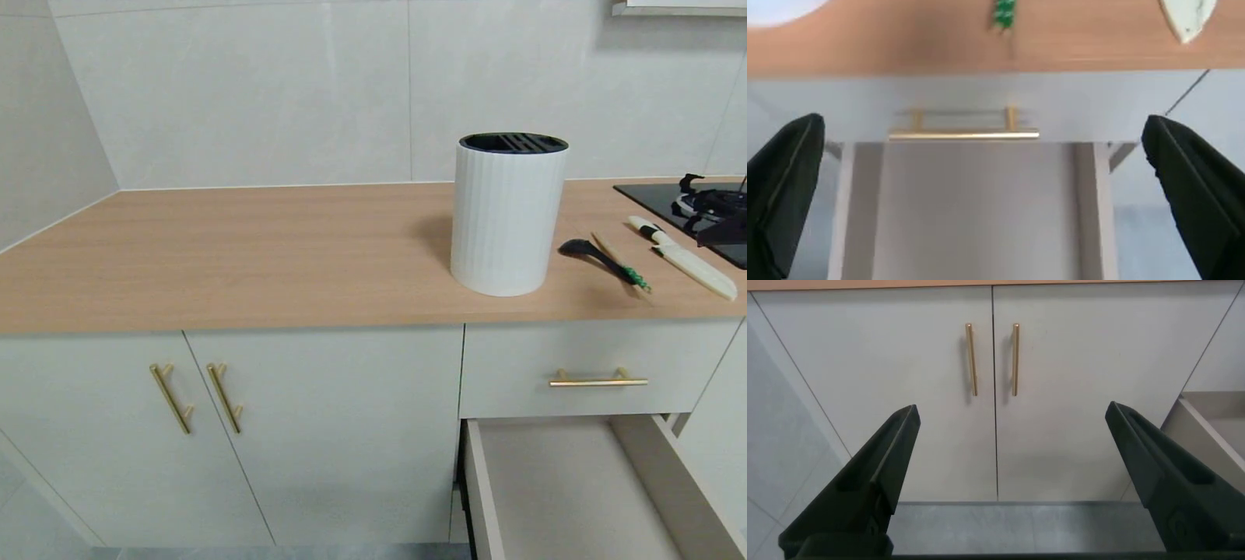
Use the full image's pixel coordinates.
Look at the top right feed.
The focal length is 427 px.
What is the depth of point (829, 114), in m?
0.38
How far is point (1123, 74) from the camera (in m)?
0.29
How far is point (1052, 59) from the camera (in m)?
0.29
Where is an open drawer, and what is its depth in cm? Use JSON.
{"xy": [970, 254], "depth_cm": 62.8}
